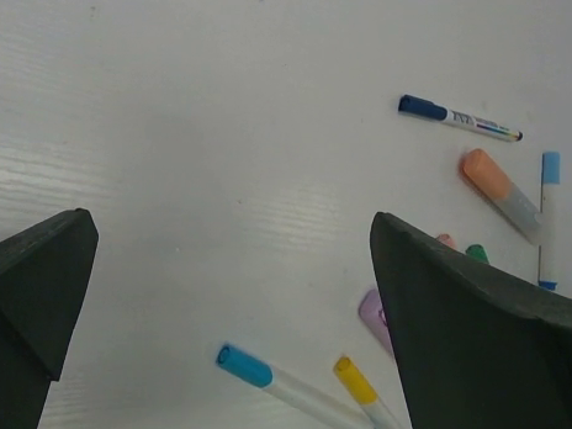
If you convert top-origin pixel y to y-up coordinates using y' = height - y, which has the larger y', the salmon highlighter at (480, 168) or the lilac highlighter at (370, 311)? The salmon highlighter
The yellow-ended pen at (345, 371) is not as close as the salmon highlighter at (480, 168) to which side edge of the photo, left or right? Right
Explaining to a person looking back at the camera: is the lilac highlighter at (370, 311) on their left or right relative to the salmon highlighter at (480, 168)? Right
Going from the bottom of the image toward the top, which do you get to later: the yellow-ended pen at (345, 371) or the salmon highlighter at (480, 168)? The salmon highlighter
